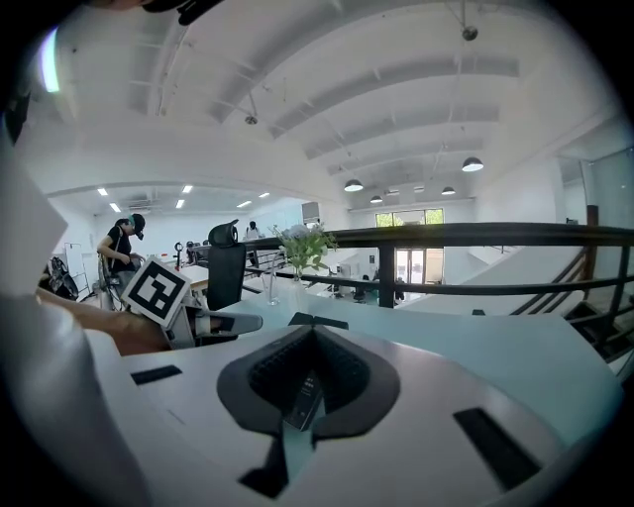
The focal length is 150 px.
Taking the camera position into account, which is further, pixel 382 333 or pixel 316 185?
pixel 316 185

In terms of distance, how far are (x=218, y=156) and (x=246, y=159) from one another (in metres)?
0.669

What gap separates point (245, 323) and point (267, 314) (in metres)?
0.364

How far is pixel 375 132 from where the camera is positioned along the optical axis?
316.8 centimetres

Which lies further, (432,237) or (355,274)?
(355,274)

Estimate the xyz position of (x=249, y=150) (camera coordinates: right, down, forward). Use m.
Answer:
(-1.618, -2.430, 3.006)

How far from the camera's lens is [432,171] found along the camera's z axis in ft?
13.604

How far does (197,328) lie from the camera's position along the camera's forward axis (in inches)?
5.76

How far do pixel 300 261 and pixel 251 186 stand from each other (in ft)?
11.836

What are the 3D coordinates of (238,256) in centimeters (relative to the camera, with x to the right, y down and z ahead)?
(-46.0, 3.5, 81.7)

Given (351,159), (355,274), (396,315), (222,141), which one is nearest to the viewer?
(396,315)

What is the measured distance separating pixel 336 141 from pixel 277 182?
2033 mm

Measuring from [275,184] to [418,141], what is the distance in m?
4.234

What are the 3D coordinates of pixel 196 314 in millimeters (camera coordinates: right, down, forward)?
(-151, 80, 150)

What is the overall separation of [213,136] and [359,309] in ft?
12.937

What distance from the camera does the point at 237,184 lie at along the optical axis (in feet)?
9.907

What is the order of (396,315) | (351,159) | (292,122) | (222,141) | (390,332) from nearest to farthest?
(390,332)
(396,315)
(222,141)
(292,122)
(351,159)

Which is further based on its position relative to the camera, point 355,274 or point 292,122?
point 355,274

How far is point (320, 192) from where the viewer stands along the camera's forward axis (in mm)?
5164

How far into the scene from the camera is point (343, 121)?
2.946 m

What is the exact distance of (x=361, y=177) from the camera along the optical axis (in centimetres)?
549.9

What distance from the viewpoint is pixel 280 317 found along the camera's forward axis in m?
0.490

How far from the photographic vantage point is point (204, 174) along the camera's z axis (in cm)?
238.1
